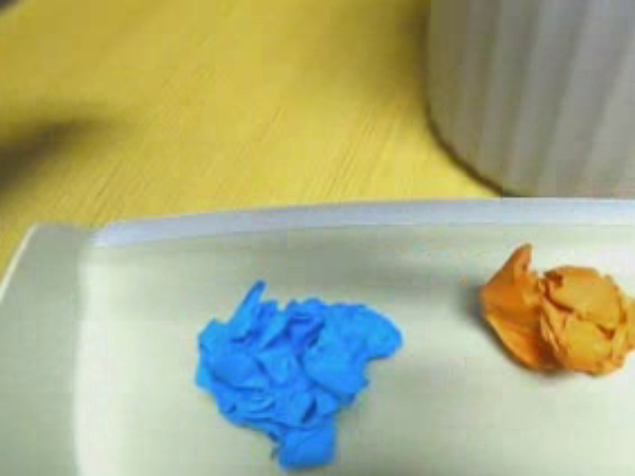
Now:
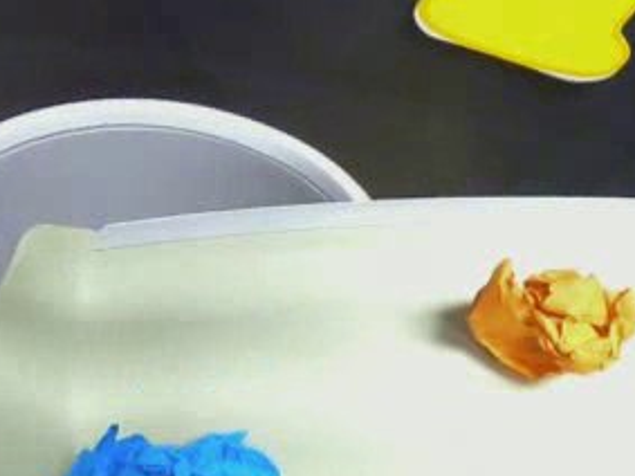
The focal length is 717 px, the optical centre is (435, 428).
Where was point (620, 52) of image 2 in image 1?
out of view
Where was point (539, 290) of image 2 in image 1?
moved
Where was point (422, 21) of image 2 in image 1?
out of view
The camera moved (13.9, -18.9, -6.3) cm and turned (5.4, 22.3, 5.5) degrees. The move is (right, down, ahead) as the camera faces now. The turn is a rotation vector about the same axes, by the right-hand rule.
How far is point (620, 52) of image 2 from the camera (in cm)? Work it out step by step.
Match in image 1: out of view, so can't triangulate
Depth by eye ≈ 43.3 cm
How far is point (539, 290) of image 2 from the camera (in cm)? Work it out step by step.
Match in image 1: it moved, so can't triangulate
Depth by eye ≈ 17.0 cm
